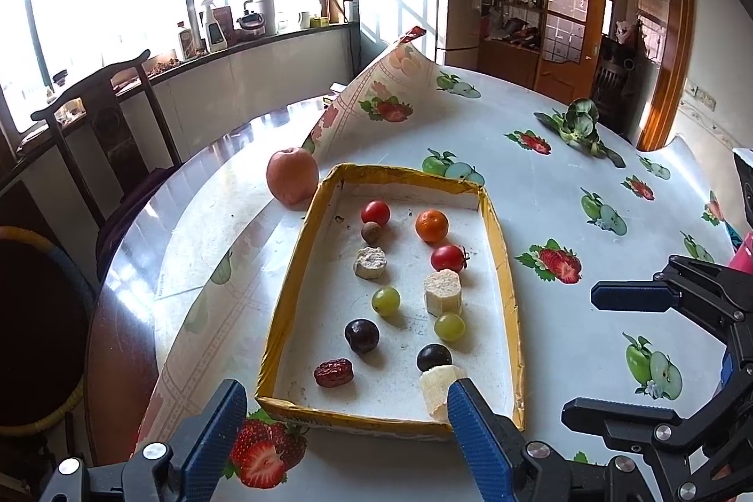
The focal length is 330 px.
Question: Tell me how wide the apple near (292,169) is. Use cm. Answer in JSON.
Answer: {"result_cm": 6.5}

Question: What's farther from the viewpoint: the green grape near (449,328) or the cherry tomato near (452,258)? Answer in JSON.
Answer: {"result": "cherry tomato"}

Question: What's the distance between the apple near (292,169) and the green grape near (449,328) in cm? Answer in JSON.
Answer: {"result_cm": 26.2}

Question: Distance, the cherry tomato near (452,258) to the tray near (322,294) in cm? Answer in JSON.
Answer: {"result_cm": 12.9}

